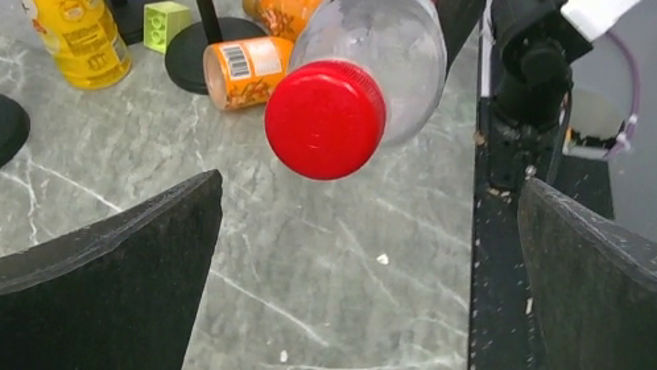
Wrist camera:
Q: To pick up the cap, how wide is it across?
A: 3.0 cm
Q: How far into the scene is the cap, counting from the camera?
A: 13.3 cm
